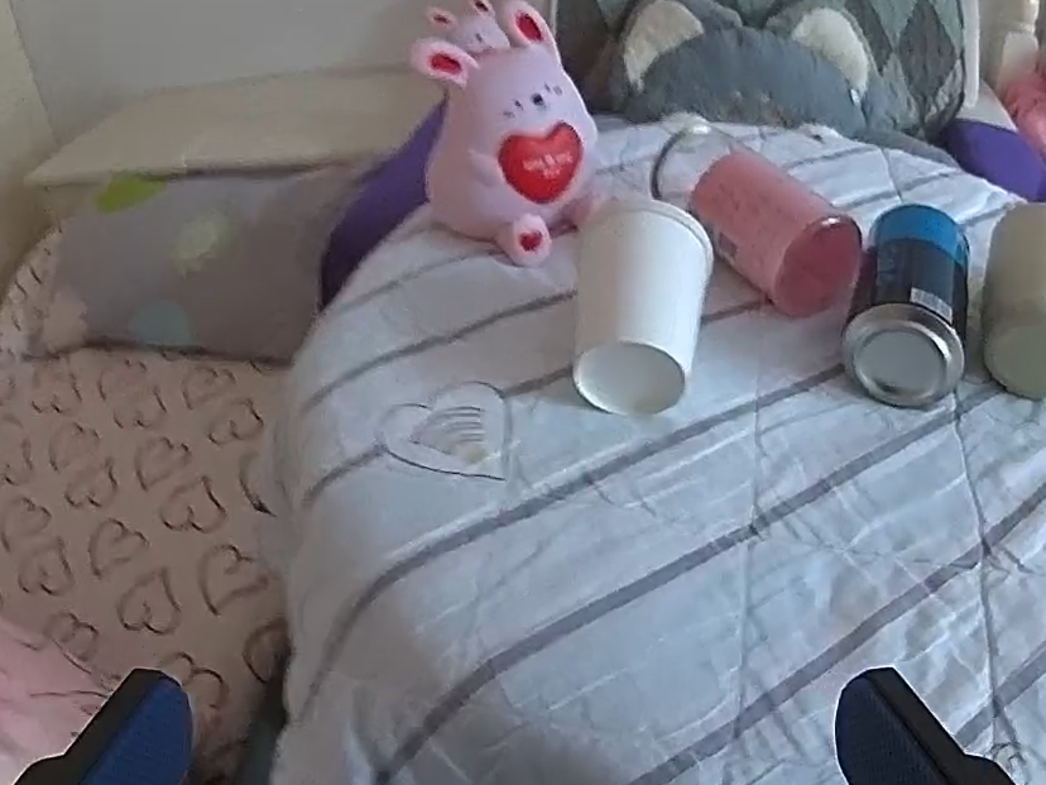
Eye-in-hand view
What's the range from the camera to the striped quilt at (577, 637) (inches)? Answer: roughly 11.7 inches
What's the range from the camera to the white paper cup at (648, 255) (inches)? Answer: roughly 14.5 inches
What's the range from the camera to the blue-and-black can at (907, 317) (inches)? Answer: roughly 13.3 inches
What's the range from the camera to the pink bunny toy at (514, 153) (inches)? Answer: roughly 18.0 inches
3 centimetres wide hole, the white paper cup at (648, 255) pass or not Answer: no
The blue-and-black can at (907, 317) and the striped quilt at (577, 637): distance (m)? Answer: roughly 0.220 metres
